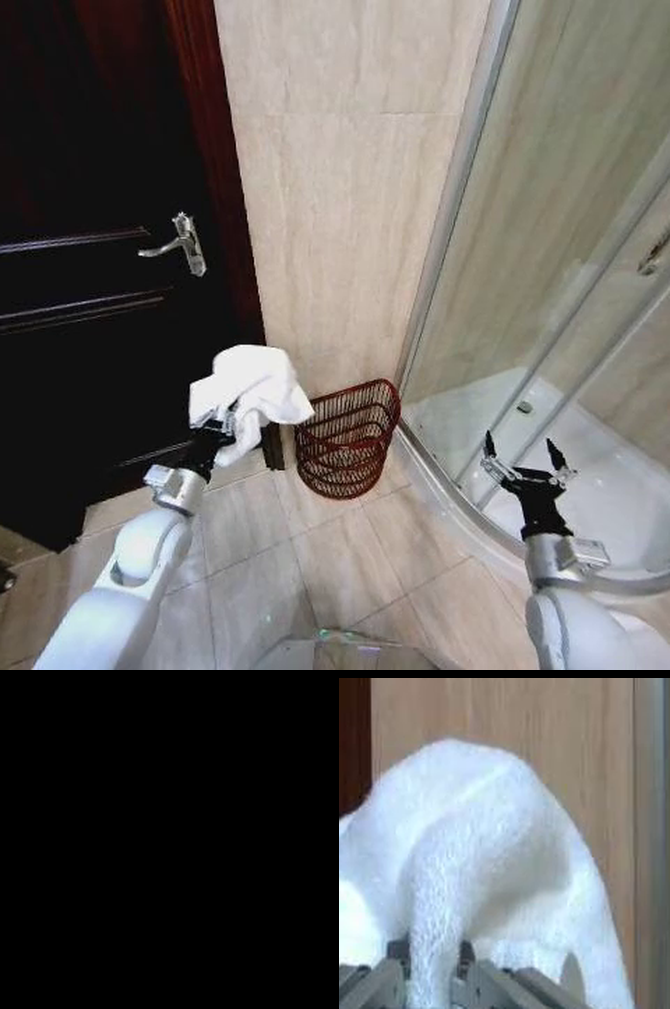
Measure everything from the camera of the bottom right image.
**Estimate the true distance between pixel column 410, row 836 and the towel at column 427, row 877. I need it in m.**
Around 0.021 metres.

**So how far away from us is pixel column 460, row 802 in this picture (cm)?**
Around 20.8 centimetres.

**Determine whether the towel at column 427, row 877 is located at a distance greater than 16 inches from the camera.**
No.

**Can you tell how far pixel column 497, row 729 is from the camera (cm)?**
Around 53.6 centimetres.

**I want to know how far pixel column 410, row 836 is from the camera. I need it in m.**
Around 0.202 metres.

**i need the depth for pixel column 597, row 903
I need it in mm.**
Around 237 millimetres.

